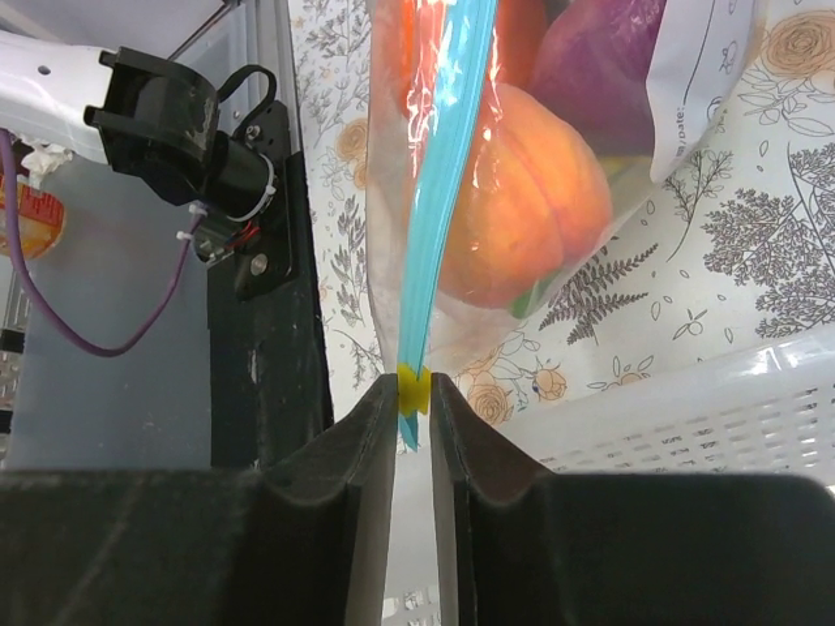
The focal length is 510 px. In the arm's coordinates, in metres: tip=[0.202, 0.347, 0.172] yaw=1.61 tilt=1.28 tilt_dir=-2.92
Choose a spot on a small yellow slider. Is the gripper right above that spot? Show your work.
Small yellow slider: pixel (414, 386)
Going straight down, the gripper lands at: (413, 384)
Gap right in the image: about 0.002 m
Gap up in the image: about -0.001 m
Image right, in the arm's axes = (cos(yaw), sin(yaw)) = (cos(1.61), sin(1.61)) = (-0.039, 0.999)
Image up, in the arm's axes = (-sin(yaw), cos(yaw)) = (-0.999, -0.039)
Move = gap right * image right + gap up * image up = 0.002 * (-0.039, 0.999) + (-0.001) * (-0.999, -0.039) = (0.001, 0.002) m
New position = tip + move = (0.202, 0.347) + (0.001, 0.002) = (0.203, 0.349) m
Distance to move = sqrt(0.001^2 + 0.002^2) = 0.002 m
Lined up (within 0.02 m)? 0.002 < 0.02, so yes
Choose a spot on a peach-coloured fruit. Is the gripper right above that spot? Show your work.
Peach-coloured fruit: pixel (522, 210)
Going straight down, the gripper lands at: (413, 384)
Gap right in the image: about 0.034 m
Gap up in the image: about 0.051 m
Image right, in the arm's axes = (cos(yaw), sin(yaw)) = (cos(1.61), sin(1.61)) = (-0.039, 0.999)
Image up, in the arm's axes = (-sin(yaw), cos(yaw)) = (-0.999, -0.039)
Move = gap right * image right + gap up * image up = 0.034 * (-0.039, 0.999) + 0.051 * (-0.999, -0.039) = (-0.052, 0.032) m
New position = tip + move = (0.202, 0.347) + (-0.052, 0.032) = (0.150, 0.379) m
Distance to move = sqrt((-0.052)^2 + 0.032^2) = 0.061 m
Lined up (within 0.02 m)? 0.061 >= 0.02, so no
